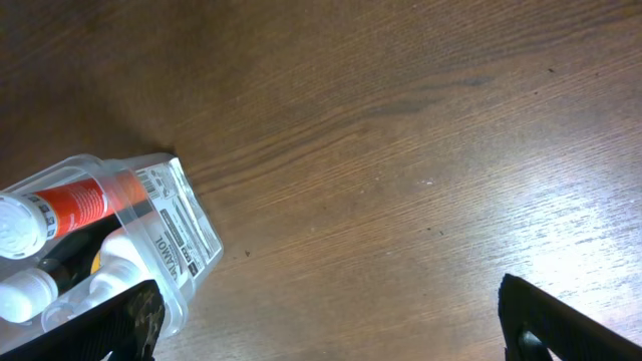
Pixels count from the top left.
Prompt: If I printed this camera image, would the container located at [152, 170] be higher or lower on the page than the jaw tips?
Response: The container located at [152, 170] is higher in the camera image.

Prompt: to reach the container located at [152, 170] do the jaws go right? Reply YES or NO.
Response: NO.

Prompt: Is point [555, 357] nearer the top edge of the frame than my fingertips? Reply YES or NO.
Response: NO.

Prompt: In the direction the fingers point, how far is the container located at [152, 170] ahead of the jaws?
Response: About 16.0 centimetres, forward only.

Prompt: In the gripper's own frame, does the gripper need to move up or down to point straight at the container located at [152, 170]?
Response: It's down in the gripper's frame.

